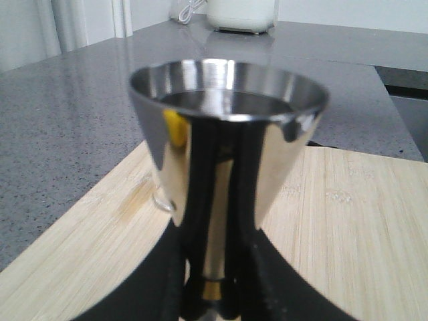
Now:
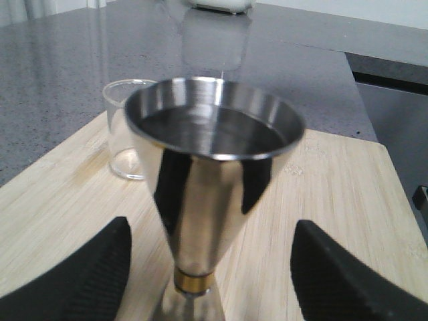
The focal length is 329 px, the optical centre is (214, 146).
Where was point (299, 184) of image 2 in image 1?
[349, 212]
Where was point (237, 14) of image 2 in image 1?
[259, 34]
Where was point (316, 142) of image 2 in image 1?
[360, 164]
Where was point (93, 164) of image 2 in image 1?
[138, 197]
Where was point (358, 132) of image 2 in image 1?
[401, 151]
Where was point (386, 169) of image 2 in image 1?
out of view
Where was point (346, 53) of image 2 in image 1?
[375, 67]
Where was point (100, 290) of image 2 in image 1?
on the gripper
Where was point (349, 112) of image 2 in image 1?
[388, 129]
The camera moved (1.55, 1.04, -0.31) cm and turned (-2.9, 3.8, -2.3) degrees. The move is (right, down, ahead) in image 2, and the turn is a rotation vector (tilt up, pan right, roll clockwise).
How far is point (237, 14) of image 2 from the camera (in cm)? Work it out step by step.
In image 1: (259, 34)
Lens distortion: small
With the camera's turn undone = (259, 34) rotated by (2.9, -3.8, 2.3) degrees = (242, 17)
Shift in x = 242 − 237 = 5 px, too small to triangulate
Estimated depth ≈ 99.7 cm
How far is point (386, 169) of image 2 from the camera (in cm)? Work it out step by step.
In image 1: out of view, so can't triangulate
Estimated depth ≈ 29.5 cm
